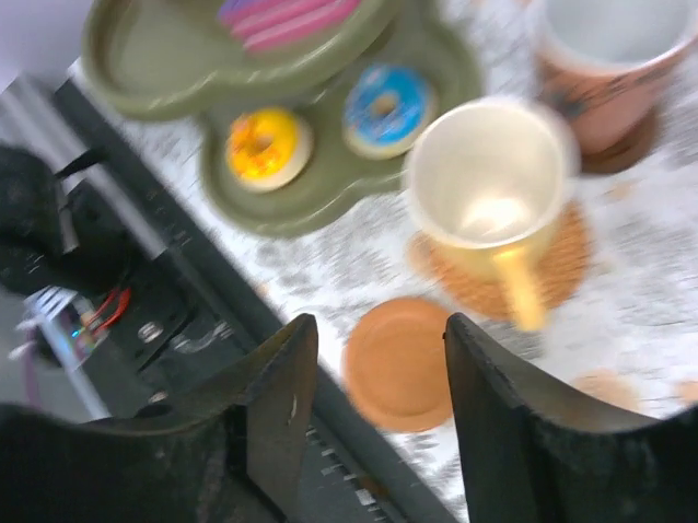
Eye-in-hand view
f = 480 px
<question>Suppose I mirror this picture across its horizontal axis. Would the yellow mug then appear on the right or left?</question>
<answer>right</answer>
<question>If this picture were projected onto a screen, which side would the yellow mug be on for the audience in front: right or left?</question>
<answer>right</answer>
